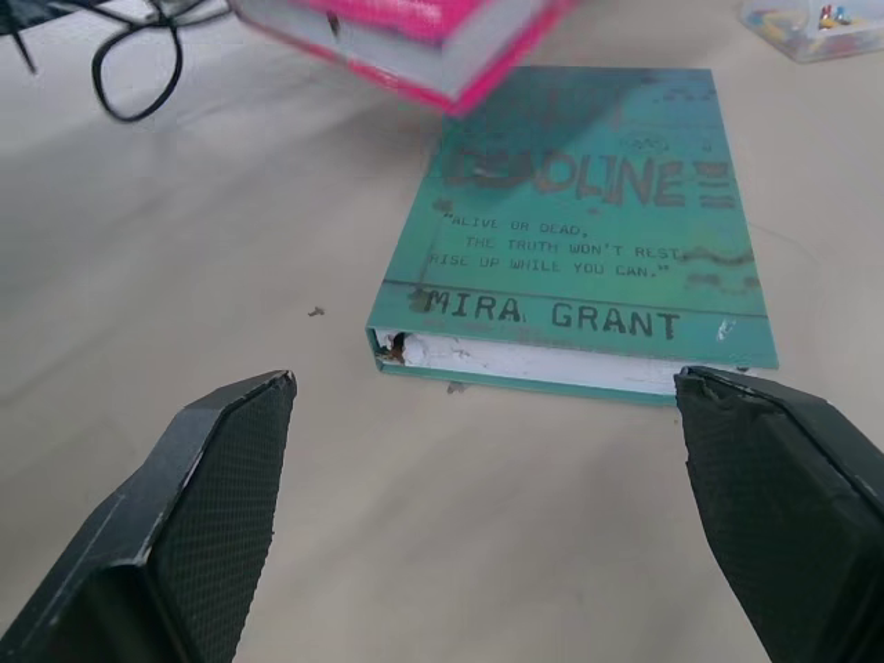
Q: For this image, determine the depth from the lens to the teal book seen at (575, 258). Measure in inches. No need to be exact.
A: 9 in
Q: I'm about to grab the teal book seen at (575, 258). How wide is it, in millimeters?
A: 155 mm
